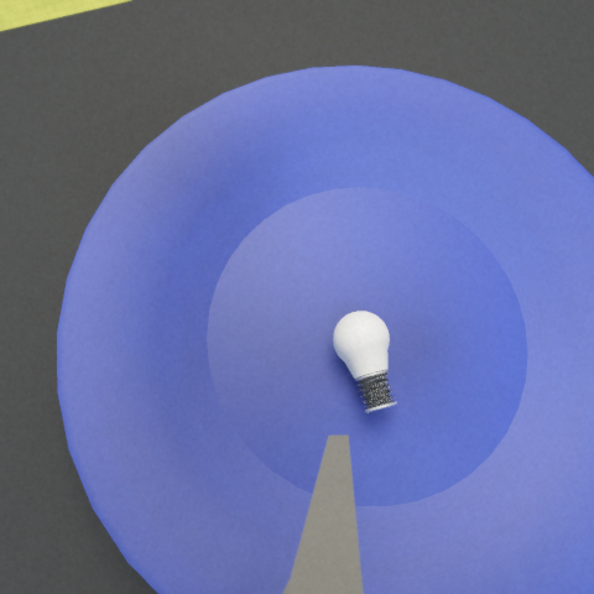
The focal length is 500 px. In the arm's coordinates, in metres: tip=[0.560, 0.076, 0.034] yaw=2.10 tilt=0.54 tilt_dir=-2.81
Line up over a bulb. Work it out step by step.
Bulb: at (365, 355)
Where the gripper would land: (392, 444)
Gap right in the image ≈ -0.014 m
Gap up in the image ≈ 0.032 m
Image right, in the arm's axes = (cos(yaw), sin(yaw)) = (cos(2.10), sin(2.10)) = (-0.505, 0.863)
Image up, in the arm's axes = (-sin(yaw), cos(yaw)) = (-0.863, -0.505)
Move = gap right · image right + gap up · image up = -0.014 · (-0.505, 0.863) + 0.032 · (-0.863, -0.505) = (-0.021, -0.028) m
New position = tip + move = (0.560, 0.076) + (-0.021, -0.028) = (0.539, 0.048) m
Distance to move = √((-0.021)² + (-0.028)²) = 0.035 m
Lined up before moving (within 0.02 m)? 0.035 ≥ 0.02, so no
